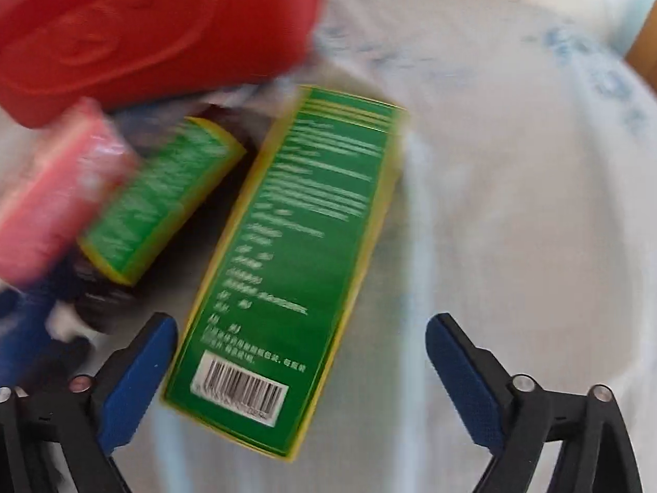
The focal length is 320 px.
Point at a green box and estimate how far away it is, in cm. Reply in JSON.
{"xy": [293, 264], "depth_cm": 11.1}
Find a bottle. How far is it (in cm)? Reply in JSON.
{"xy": [158, 192], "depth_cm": 13.4}
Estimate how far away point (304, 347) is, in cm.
9.9
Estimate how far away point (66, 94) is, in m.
0.175
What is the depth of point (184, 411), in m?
0.092
